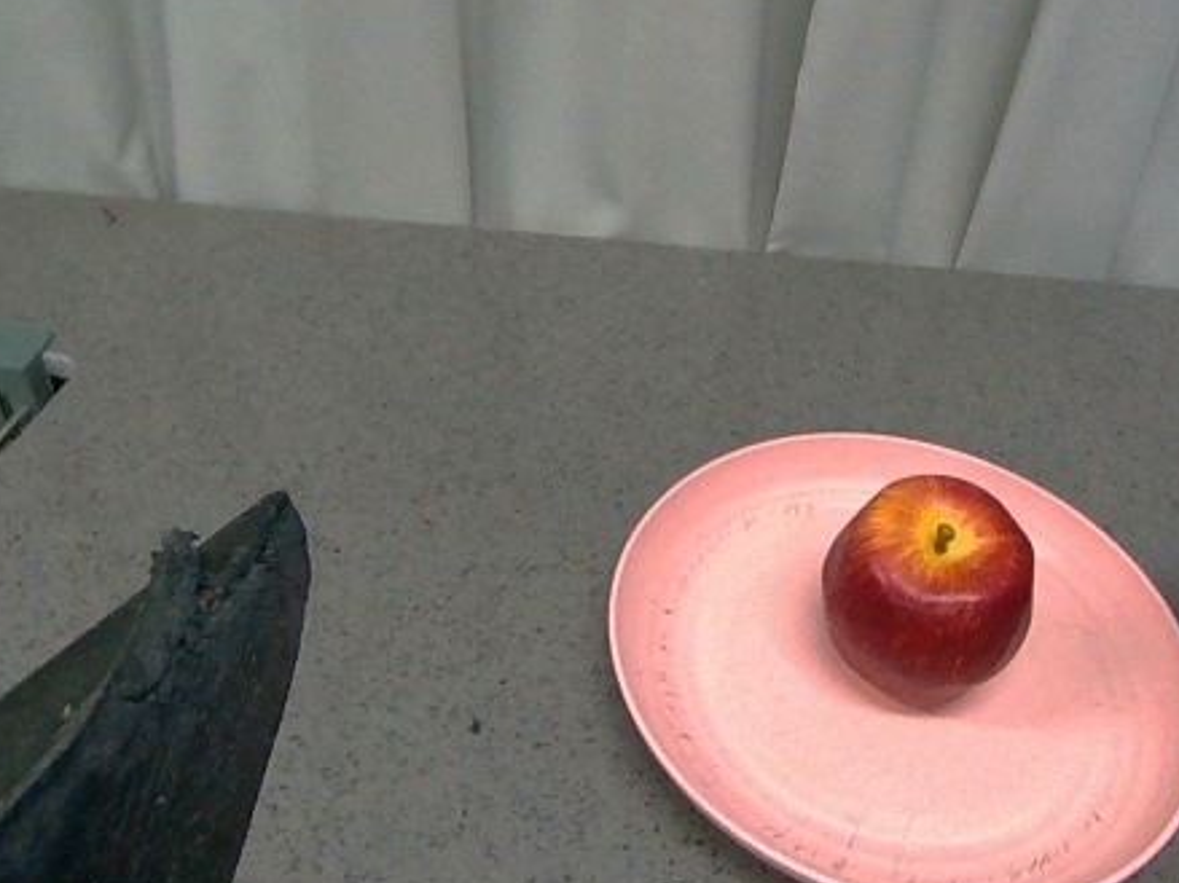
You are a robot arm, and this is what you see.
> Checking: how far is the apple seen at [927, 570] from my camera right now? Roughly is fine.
38 centimetres
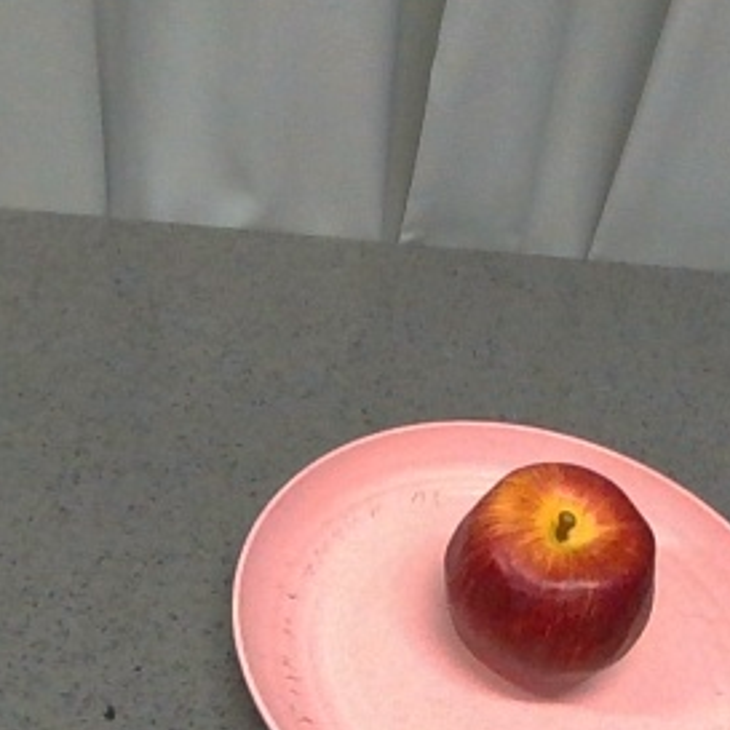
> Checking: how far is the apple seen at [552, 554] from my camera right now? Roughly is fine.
39 centimetres
